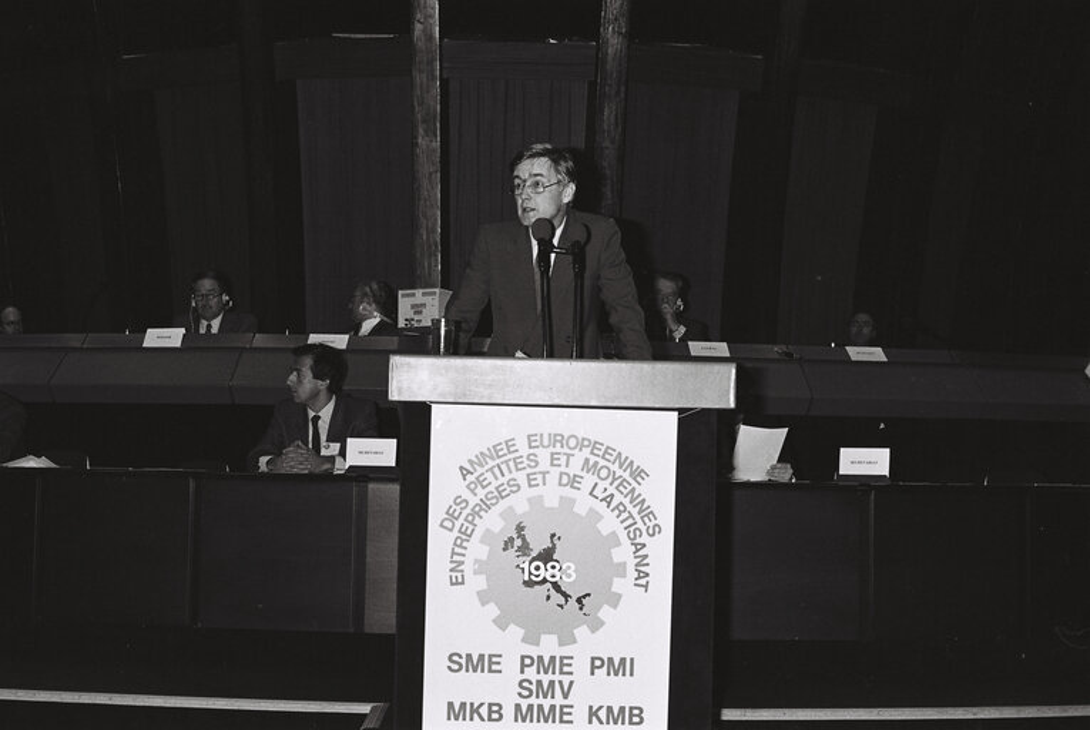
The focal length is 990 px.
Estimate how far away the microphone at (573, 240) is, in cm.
265.8
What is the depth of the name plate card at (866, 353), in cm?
571.9
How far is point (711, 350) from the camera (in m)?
5.207
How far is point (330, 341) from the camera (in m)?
5.211
